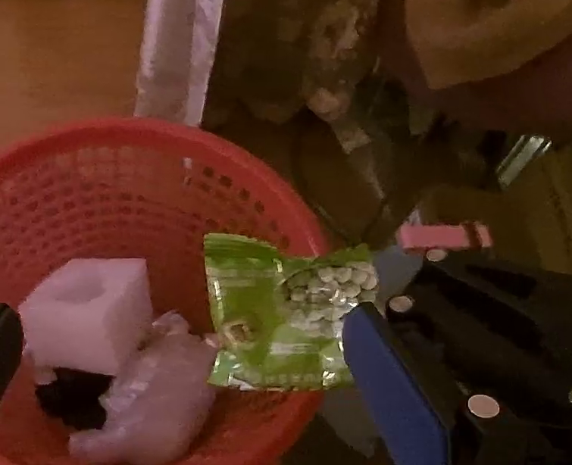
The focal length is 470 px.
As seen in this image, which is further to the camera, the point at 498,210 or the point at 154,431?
the point at 498,210

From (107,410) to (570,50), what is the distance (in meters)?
0.650

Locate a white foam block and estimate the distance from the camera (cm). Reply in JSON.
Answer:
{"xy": [89, 307], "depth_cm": 25.3}

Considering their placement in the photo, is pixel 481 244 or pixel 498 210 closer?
pixel 481 244

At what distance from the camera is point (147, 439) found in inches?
10.00

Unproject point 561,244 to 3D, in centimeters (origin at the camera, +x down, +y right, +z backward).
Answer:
(3.4, 52.7, -77.6)

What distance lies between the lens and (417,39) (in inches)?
22.84

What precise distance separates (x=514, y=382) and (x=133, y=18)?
4.615 feet

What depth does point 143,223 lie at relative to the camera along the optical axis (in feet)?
0.959

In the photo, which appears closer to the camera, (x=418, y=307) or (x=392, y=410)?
(x=392, y=410)

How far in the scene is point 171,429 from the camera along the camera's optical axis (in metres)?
0.260

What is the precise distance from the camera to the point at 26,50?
104.2 cm

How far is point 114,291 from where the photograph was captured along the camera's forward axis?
0.271 m

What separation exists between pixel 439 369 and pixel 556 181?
90.6cm

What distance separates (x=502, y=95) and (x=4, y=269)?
2.198ft

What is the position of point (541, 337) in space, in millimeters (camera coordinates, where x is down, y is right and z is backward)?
(29, 72, -113)

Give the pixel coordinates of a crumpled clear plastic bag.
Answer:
(151, 404)

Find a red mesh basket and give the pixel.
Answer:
[104, 185]

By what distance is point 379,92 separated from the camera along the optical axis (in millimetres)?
1082

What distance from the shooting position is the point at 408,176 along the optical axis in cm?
111.1
